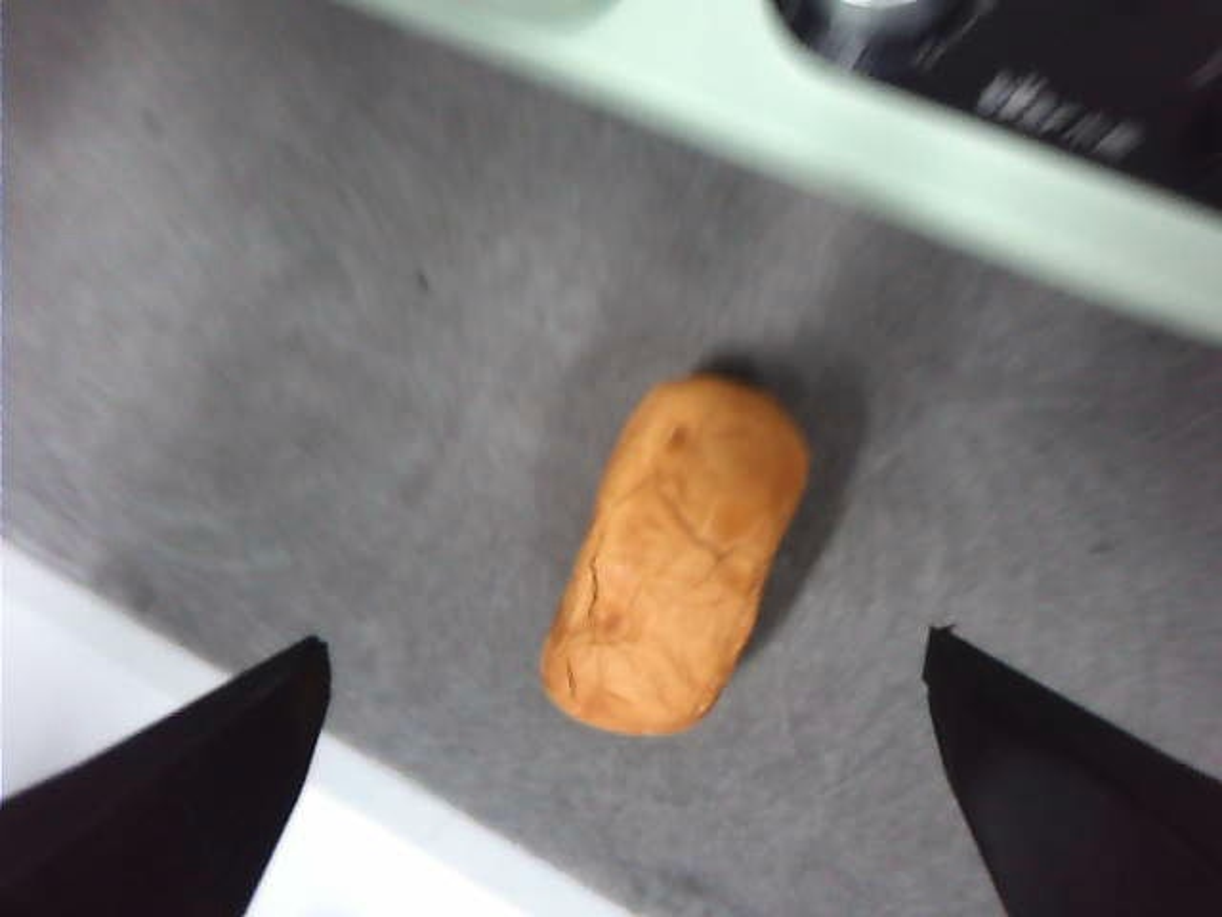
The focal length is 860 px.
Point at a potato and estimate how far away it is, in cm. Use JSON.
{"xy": [678, 553], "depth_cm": 19.6}
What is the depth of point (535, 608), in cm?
25.6
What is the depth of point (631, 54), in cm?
18.8
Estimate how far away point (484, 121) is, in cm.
25.4
